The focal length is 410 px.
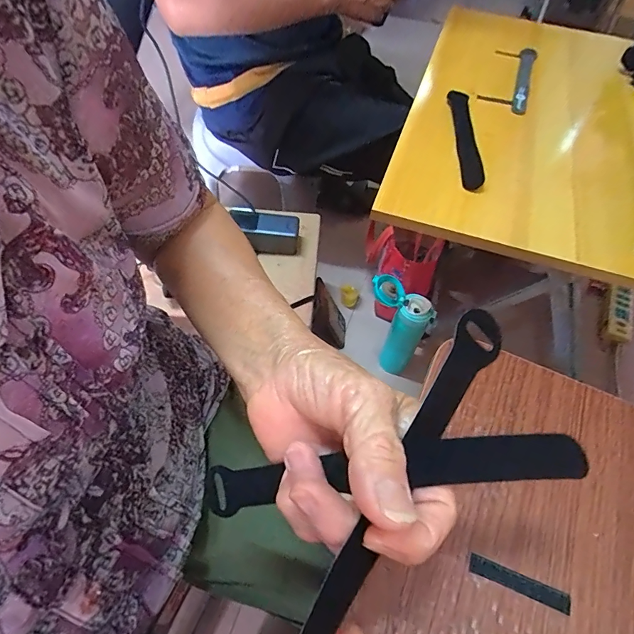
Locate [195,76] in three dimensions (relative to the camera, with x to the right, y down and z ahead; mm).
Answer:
(-224, -444, 754)

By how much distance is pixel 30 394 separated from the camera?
179 millimetres

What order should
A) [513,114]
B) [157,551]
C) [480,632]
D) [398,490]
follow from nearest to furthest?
[398,490] → [480,632] → [157,551] → [513,114]

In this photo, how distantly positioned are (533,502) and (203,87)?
81.5 centimetres

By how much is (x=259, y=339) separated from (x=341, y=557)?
0.114 metres

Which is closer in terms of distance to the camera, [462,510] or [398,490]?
[398,490]

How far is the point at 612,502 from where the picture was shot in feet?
0.853

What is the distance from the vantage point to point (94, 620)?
0.814 feet

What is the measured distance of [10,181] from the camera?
6.47 inches

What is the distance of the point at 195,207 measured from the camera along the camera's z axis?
29.6 cm

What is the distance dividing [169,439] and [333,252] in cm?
113.3

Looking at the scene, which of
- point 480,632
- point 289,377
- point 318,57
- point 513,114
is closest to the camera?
point 289,377

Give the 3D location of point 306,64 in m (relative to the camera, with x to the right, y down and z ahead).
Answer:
(-0.018, -0.446, 0.719)

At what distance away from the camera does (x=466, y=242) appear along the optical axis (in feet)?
1.452

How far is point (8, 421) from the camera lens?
6.75 inches

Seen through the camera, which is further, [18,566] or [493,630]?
[493,630]

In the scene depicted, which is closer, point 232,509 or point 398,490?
point 398,490

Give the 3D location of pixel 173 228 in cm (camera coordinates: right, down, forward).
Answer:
(-10.4, -6.4, 29.5)

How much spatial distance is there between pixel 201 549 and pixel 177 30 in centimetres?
69.5

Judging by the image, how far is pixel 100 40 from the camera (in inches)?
7.55

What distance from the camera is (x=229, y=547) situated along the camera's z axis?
1.083ft

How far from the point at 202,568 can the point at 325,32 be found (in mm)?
831

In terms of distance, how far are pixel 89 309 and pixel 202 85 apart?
0.704 m
